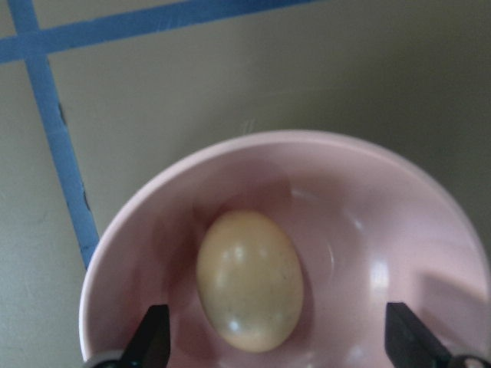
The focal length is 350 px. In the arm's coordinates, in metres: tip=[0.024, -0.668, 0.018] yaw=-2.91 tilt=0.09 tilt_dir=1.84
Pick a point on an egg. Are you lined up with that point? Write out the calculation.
Egg: at (249, 280)
Going straight down, the gripper lands at: (275, 312)
Error right in the picture ~ -0.012 m
Error up in the picture ~ 0.023 m
Picture right, in the arm's axes = (cos(yaw), sin(yaw)) = (cos(-2.91), sin(-2.91)) = (-0.973, -0.230)
Picture up, in the arm's axes = (-sin(yaw), cos(yaw)) = (0.230, -0.973)
Move = error right * picture right + error up * picture up = -0.012 * (-0.973, -0.230) + 0.023 * (0.230, -0.973) = (0.017, -0.020) m
Target = tip + move = (0.024, -0.668) + (0.017, -0.020) = (0.041, -0.688) m
Length of the move = sqrt(0.017**2 + (-0.020)**2) = 0.026 m
Lined up (within 0.02 m)? 0.026 >= 0.02, so no
